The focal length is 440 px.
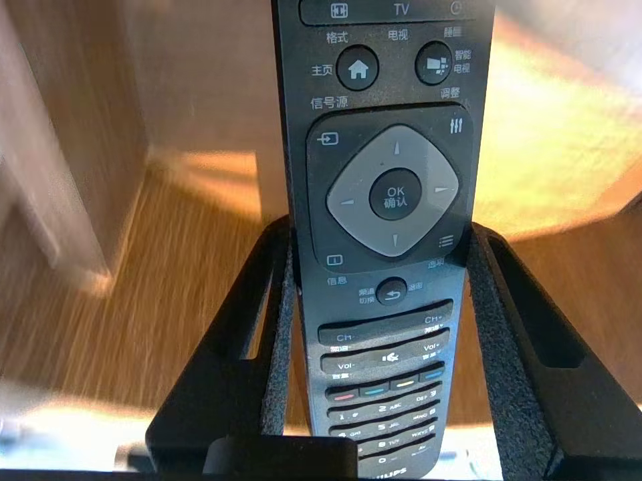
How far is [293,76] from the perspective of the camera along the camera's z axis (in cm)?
9.9

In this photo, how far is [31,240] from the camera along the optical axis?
139 millimetres

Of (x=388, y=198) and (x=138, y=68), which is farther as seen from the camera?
(x=138, y=68)

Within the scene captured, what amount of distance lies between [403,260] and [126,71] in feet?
0.381

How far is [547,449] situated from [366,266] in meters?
0.066

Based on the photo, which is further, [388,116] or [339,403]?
[339,403]

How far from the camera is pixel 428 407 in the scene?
15.4 cm

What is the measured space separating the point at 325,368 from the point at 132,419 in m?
0.064

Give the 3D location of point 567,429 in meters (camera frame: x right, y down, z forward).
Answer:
(0.040, 0.031, 0.067)

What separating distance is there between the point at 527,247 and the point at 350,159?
0.557 feet

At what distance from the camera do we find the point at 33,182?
0.118 m

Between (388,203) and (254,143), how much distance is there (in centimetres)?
9.3

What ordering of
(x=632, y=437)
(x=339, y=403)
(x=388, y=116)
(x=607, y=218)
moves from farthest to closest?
(x=607, y=218), (x=339, y=403), (x=388, y=116), (x=632, y=437)

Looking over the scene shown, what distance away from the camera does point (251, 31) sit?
0.492 feet

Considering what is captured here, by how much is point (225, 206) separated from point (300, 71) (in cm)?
12.4

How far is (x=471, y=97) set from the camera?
0.350 feet

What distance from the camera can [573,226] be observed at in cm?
23.5

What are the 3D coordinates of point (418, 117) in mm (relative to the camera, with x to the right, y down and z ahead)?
(24, -31, 106)

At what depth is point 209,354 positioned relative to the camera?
3.34 inches

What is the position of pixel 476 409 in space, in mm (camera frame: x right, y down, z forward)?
(71, 77, 191)

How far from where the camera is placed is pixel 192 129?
0.592 feet

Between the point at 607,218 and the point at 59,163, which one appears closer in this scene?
the point at 59,163

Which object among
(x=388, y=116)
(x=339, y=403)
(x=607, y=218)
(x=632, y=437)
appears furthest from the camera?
(x=607, y=218)
